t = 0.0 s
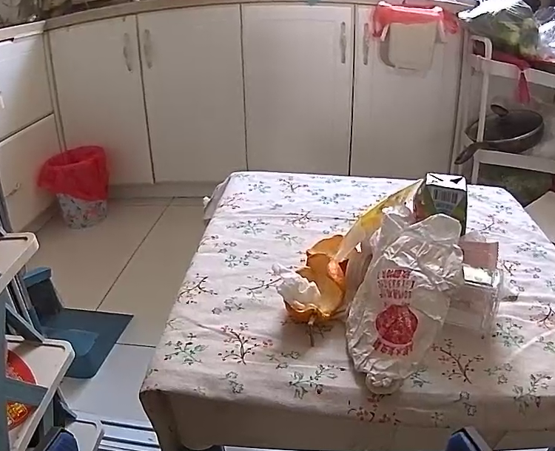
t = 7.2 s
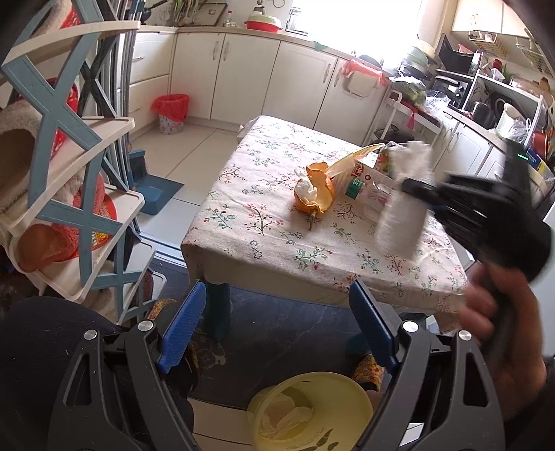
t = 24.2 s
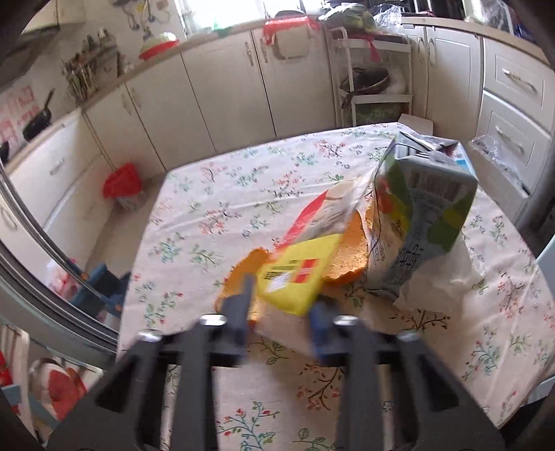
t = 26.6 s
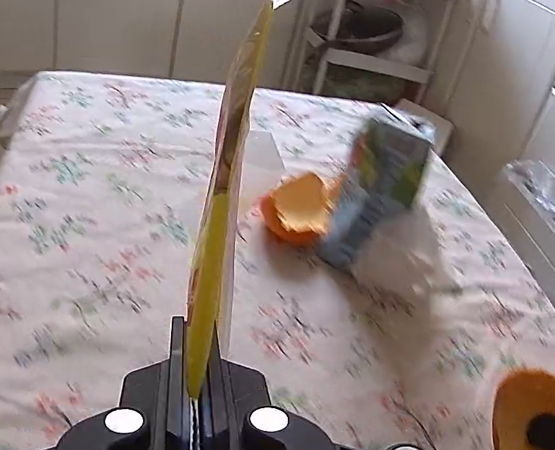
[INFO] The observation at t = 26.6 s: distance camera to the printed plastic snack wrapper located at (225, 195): 0.10 meters
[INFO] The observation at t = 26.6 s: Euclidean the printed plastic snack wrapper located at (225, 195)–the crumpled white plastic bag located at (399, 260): 0.25 meters
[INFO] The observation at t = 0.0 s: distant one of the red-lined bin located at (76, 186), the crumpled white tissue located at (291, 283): the red-lined bin
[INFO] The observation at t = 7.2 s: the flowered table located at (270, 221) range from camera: 0.27 meters
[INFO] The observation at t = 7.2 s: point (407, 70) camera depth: 1.18 meters
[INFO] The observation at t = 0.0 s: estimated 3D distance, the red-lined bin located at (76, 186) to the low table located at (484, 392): 1.49 meters
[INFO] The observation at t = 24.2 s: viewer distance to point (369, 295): 0.16 meters
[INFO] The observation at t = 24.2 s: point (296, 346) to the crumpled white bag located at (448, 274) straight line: 0.12 meters
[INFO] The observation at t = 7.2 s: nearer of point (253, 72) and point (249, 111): point (253, 72)
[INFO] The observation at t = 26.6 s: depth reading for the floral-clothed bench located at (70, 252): 0.29 meters
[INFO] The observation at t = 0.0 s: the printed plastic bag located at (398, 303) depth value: 0.37 meters
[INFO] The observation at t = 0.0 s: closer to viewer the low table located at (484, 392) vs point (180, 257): the low table located at (484, 392)
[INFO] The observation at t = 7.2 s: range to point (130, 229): 0.41 meters
